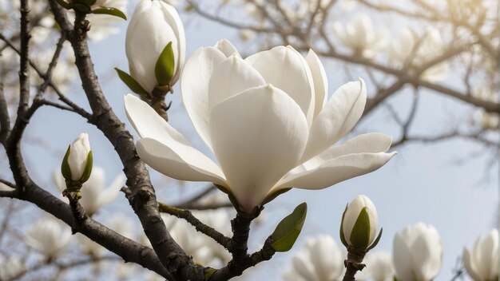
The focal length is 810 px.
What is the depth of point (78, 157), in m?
0.446
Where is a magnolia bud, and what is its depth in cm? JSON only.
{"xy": [359, 223], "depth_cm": 46.4}
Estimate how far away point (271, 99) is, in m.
0.363
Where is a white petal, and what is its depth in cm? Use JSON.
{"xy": [256, 140], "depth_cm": 36.9}
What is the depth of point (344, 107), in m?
0.397
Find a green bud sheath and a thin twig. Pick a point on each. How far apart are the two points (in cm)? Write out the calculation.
Green bud sheath: at (361, 231), depth ≈ 46.4 cm
Thin twig: at (196, 223), depth ≈ 44.0 cm
Offset in the image plane ≈ 9.4 cm
Depth offset = 46.4 − 44.0 = 2.4 cm
Straight-line distance = √(offset in the image plane² + depth offset²) = √(9.4² + 2.4²) = 9.7 cm
